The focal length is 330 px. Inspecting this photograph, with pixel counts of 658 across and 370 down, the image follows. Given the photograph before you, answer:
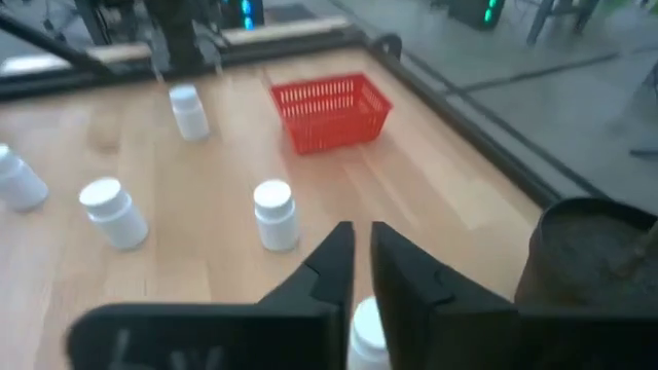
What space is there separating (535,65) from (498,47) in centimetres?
41.1

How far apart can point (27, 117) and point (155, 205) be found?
1.120 ft

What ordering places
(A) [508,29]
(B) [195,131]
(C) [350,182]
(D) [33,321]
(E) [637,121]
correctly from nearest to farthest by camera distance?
(D) [33,321]
(C) [350,182]
(B) [195,131]
(E) [637,121]
(A) [508,29]

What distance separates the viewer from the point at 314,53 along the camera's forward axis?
729 millimetres

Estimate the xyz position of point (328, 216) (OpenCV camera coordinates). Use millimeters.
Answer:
(1, 35, 394)

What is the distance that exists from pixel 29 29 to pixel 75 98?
4.49 inches

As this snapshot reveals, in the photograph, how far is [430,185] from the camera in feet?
1.42

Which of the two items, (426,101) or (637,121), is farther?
(637,121)

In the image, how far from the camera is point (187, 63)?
0.63 meters

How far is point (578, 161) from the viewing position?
1824 mm

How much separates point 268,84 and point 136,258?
1.296 feet

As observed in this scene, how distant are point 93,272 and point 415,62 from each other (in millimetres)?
2831

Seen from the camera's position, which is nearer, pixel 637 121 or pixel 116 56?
pixel 116 56

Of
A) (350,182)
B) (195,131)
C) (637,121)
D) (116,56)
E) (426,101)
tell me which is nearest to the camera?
(350,182)

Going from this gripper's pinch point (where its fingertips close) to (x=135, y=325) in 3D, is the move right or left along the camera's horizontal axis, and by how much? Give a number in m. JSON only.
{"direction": "left", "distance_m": 0.031}

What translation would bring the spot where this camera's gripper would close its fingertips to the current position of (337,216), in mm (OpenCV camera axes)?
(1, 17, 285)

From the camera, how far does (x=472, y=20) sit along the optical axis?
3.39 metres

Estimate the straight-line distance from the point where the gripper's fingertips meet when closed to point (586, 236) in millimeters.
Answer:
251

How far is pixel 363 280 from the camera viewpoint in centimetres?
33.4

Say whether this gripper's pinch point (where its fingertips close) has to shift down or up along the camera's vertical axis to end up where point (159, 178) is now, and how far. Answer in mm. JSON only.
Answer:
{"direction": "up", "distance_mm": 29}

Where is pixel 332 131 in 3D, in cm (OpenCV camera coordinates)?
(0.6, -7.6, 45.8)

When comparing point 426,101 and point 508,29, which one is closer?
point 426,101

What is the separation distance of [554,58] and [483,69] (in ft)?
2.33

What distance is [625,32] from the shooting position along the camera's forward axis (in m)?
3.01

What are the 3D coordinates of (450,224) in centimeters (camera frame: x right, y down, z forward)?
(14.2, 4.4, 38.6)

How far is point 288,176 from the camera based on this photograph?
44.4 cm

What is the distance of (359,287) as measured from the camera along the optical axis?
329 mm
